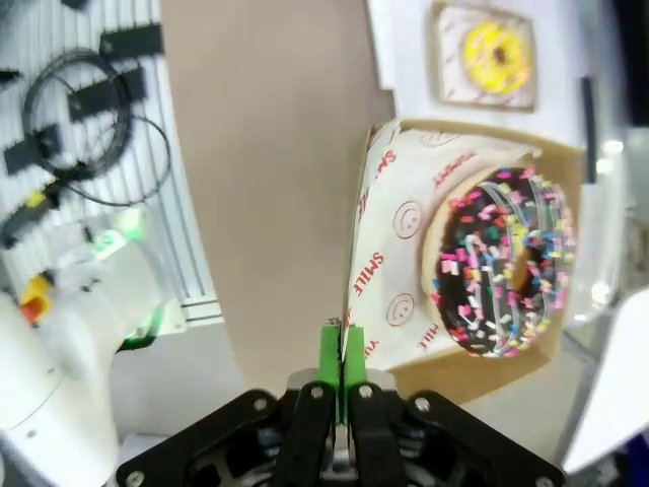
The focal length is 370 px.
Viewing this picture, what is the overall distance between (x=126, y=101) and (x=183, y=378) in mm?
1372

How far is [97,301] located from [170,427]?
5.103 ft

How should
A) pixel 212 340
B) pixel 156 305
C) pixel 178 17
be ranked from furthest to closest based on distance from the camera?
pixel 212 340 → pixel 156 305 → pixel 178 17

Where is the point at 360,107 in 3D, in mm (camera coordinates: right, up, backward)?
(41, 170, -411)

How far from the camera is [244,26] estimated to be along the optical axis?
36.6 centimetres

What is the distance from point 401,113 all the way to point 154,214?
0.422 meters

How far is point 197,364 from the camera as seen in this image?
59.78 inches

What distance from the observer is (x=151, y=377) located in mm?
1535

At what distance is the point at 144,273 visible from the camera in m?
0.563

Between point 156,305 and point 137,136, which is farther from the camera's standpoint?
point 156,305

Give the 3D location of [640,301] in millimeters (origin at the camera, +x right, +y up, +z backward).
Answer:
(711, -113, -608)

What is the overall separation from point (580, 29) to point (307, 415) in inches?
23.62

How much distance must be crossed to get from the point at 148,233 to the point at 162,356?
1.135 metres

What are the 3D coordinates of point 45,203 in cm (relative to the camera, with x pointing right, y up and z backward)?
(-48.4, 8.3, -50.2)

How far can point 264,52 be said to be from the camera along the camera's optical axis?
0.380 metres

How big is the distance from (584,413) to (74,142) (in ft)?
4.196

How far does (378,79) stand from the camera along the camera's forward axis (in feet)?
1.312

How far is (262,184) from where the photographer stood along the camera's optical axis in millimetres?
433

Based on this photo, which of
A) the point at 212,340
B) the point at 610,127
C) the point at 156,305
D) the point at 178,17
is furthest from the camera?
the point at 212,340

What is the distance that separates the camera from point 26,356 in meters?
0.265

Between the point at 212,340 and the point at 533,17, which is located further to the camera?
the point at 212,340

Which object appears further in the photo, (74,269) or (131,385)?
(131,385)

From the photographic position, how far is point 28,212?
1.648 feet
